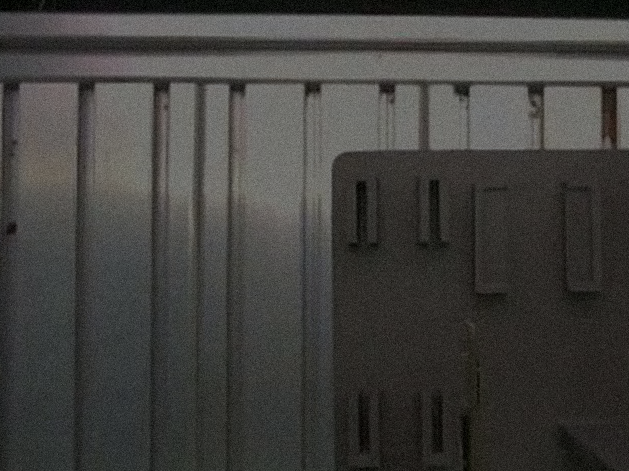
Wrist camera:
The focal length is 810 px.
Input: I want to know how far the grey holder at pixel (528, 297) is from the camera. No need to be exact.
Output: approx. 41cm
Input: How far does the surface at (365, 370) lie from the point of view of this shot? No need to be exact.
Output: approx. 41cm
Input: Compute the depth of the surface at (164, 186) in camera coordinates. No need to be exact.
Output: approx. 44cm
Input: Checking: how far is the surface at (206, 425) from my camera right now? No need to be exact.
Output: approx. 43cm
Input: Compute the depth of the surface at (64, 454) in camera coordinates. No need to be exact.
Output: approx. 43cm
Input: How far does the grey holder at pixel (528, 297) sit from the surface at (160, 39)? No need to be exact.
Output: approx. 24cm
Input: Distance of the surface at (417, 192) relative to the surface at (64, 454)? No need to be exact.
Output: approx. 23cm
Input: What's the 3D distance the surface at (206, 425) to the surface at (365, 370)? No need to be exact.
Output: approx. 9cm
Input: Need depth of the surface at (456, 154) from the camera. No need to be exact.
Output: approx. 42cm
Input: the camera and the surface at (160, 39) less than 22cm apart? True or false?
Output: false
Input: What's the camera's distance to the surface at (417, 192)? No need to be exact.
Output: approx. 41cm
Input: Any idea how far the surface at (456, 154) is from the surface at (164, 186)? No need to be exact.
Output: approx. 16cm
